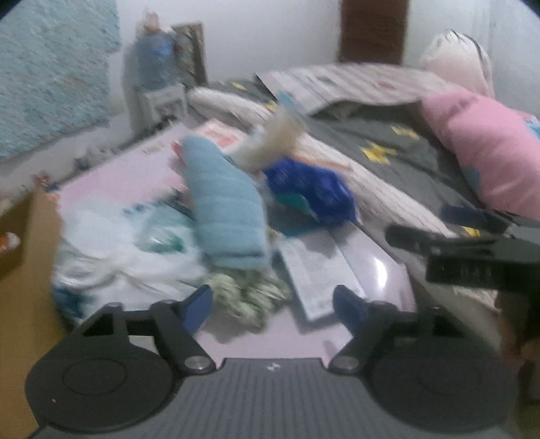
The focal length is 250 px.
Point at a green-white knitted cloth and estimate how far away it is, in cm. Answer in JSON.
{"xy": [246, 294], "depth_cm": 25.5}
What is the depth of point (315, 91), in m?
0.523
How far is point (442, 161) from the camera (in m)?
0.434
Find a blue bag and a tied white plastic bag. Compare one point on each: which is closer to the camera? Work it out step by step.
Blue bag: pixel (311, 189), depth: about 29.5 cm
Tied white plastic bag: pixel (125, 250), depth: about 20.8 cm
Comparison: 20.8 < 29.5
Answer: tied white plastic bag
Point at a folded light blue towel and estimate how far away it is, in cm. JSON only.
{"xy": [226, 209], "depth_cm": 26.3}
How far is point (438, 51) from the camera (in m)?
0.875
